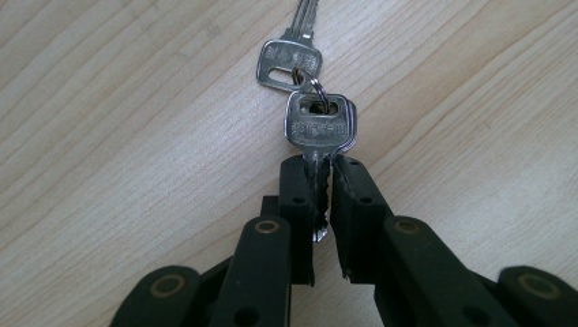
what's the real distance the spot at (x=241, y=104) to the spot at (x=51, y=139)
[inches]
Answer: 2.9
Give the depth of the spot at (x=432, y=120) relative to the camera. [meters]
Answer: 0.118
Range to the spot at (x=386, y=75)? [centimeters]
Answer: 11.8
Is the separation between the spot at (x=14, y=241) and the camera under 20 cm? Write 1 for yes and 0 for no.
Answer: 1
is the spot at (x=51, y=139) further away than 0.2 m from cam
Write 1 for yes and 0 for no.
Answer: 0
